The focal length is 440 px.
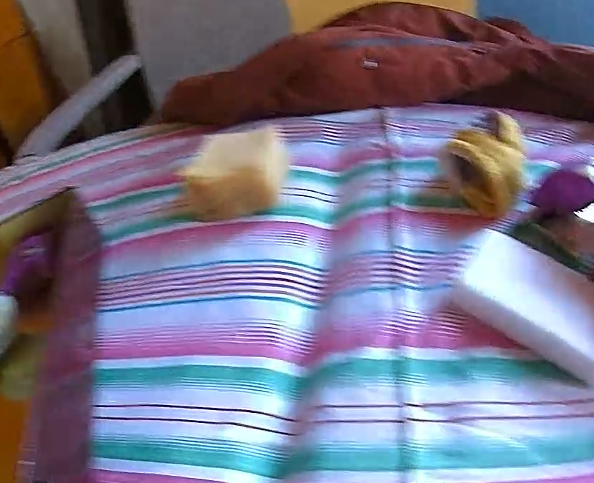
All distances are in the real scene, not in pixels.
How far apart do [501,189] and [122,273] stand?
266 millimetres

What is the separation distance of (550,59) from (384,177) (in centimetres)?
23.9

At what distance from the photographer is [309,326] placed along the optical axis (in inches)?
9.68

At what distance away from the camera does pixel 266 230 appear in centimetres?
30.1

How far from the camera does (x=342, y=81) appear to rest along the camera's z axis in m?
0.390

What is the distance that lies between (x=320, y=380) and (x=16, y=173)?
21.61 inches

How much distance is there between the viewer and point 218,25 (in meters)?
0.900

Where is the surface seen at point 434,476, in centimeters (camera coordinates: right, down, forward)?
(6.1, 9.3, 15.9)

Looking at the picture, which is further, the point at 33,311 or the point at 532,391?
the point at 33,311

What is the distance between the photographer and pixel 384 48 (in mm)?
388

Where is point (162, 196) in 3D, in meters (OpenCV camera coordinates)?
(-0.111, -0.041, 0.361)

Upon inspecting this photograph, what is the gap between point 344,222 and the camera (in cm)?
30.4

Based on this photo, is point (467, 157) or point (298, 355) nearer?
point (298, 355)

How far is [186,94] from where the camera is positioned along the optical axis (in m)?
0.434

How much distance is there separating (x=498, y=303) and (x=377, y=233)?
9.5 centimetres

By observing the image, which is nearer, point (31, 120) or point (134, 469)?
point (134, 469)

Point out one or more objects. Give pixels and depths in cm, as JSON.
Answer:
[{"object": "yellow sock roll", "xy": [488, 166], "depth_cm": 26.8}, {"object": "tray", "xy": [70, 302], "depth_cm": 22.5}, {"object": "white block", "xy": [535, 305], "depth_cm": 20.1}, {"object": "yellow sponge", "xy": [238, 173], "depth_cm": 29.0}]

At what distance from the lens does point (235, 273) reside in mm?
272
